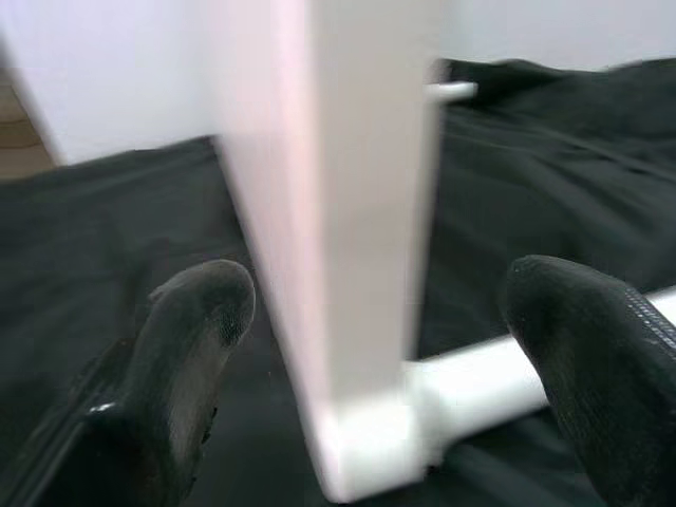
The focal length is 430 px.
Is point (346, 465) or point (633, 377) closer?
point (633, 377)

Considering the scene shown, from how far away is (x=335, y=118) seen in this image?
0.106 meters

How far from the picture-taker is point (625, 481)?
0.214 feet

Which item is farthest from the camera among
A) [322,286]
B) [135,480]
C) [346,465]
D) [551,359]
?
[346,465]

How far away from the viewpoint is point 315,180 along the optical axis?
11.3cm

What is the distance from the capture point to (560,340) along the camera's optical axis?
0.081 meters

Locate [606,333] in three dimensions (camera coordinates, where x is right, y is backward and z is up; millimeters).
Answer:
(42, -68, -13)

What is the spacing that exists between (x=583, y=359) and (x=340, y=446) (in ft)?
0.427

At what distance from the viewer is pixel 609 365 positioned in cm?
6.7

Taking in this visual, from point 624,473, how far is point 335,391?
113mm

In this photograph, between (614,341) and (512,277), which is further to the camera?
(512,277)

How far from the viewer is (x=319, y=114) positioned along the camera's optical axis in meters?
0.105

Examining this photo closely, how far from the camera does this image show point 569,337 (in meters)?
0.078

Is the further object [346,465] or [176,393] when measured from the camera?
[346,465]

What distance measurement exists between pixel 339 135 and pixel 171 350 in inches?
2.61

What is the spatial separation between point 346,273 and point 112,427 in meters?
0.083

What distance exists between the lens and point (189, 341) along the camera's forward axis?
0.071 metres

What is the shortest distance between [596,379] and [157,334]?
0.071m

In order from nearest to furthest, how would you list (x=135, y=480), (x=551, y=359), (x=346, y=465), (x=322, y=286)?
(x=135, y=480) < (x=551, y=359) < (x=322, y=286) < (x=346, y=465)

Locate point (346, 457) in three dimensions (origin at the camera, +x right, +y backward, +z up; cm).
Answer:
(0.2, -18.3, -8.7)

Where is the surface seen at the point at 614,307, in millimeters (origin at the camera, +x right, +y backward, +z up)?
(44, -70, -9)

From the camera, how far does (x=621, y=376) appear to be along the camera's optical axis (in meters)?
0.065

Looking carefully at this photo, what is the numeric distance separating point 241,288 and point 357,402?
10.1 cm
